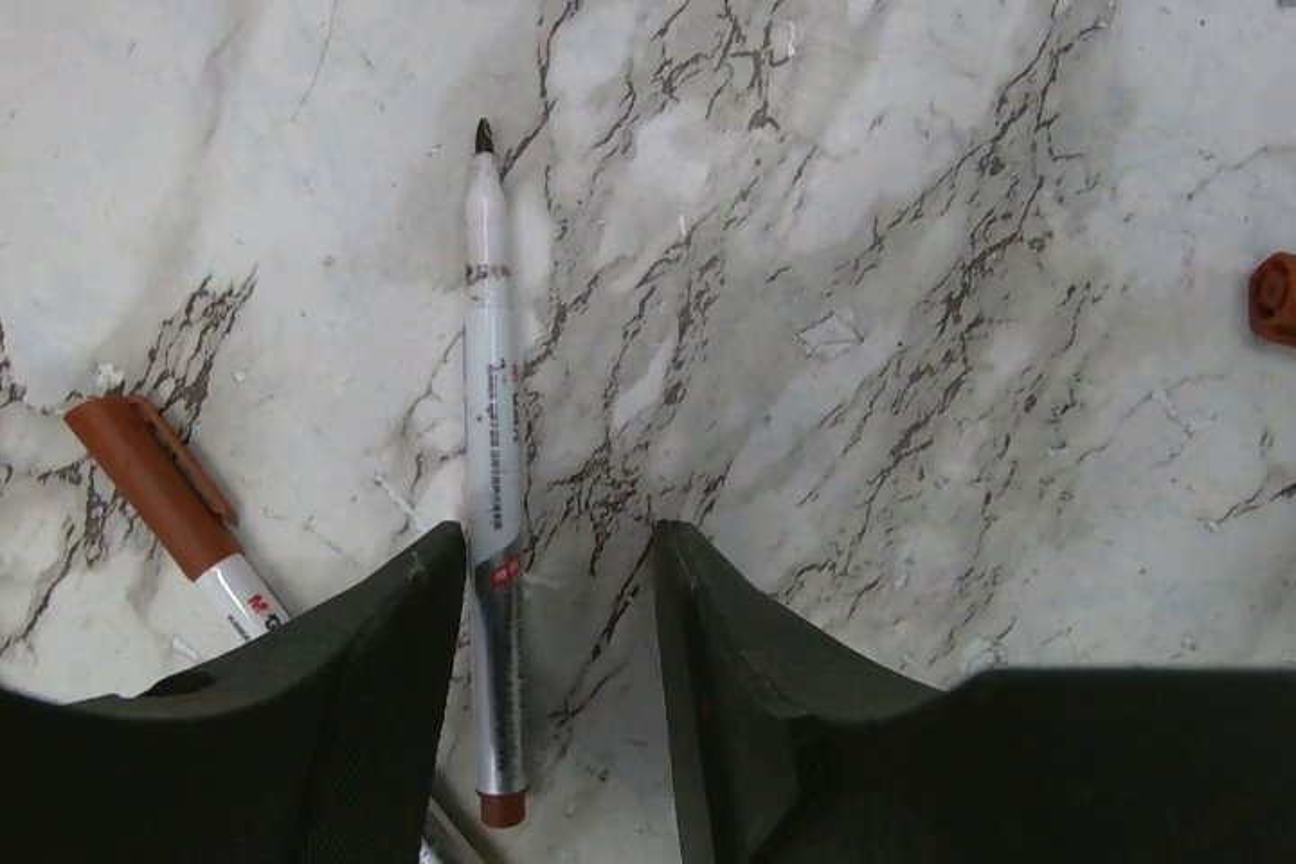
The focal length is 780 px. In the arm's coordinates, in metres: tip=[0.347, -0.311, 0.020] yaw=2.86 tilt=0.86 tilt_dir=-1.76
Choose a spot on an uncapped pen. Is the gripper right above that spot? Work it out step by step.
Uncapped pen: pixel (490, 450)
Where the gripper would land: (563, 534)
Offset right in the picture ~ -0.014 m
Offset up in the picture ~ 0.017 m
Picture right, in the arm's axes = (cos(yaw), sin(yaw)) = (cos(2.86), sin(2.86)) = (-0.961, 0.278)
Picture up, in the arm's axes = (-sin(yaw), cos(yaw)) = (-0.278, -0.961)
Move = offset right * picture right + offset up * picture up = -0.014 * (-0.961, 0.278) + 0.017 * (-0.278, -0.961) = (0.009, -0.020) m
Goal = tip + move = (0.347, -0.311) + (0.009, -0.020) = (0.356, -0.331) m
Distance to move = sqrt(0.009**2 + (-0.020)**2) = 0.022 m
Lined up (within 0.02 m)? 0.022 >= 0.02, so no
